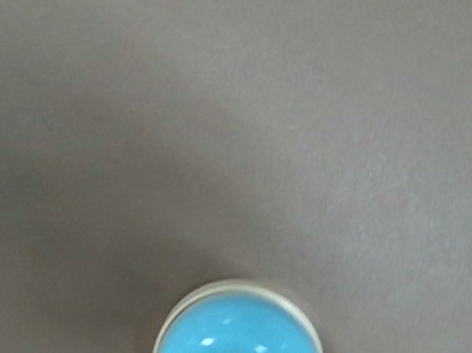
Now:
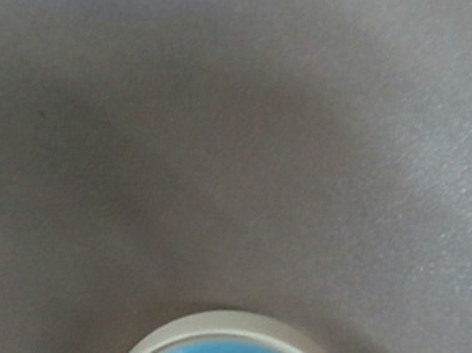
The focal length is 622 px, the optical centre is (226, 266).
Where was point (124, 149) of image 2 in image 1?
[164, 181]
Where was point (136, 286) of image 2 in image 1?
[174, 267]
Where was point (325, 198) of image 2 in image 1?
[288, 206]
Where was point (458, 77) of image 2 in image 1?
[362, 131]
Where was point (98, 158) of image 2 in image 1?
[148, 188]
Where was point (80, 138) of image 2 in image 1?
[137, 176]
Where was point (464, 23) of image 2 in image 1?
[363, 100]
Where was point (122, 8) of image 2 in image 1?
[161, 98]
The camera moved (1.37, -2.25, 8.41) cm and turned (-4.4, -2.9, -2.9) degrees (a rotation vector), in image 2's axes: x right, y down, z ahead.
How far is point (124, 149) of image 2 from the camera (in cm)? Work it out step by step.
In image 1: (164, 181)
Lens distortion: small
With the camera's turn undone = (164, 181) rotated by (4.4, 2.9, 2.9) degrees = (201, 130)
Parallax in x = 201 - 124 = 77 px
Pixels from centre = 201 - 226 = -25 px
Depth = (focal length * move right - pixels from centre * move ahead) / parallax = (622 * 1.37 - (-25) * 8.41) / 77 = (852.14 - (-210.25)) / 77 = 1062.39 / 77 = 13.8 cm
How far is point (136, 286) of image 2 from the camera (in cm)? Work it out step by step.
In image 1: (174, 267)
Lens distortion: small
With the camera's turn undone = (174, 267) rotated by (4.4, 2.9, 2.9) degrees = (207, 217)
Parallax in x = 207 - 136 = 71 px
Pixels from centre = 207 - 226 = -19 px
Depth = (focal length * move right - pixels from centre * move ahead) / parallax = (622 * 1.37 - (-19) * 8.41) / 71 = (852.14 - (-159.79)) / 71 = 1011.93 / 71 = 14.3 cm
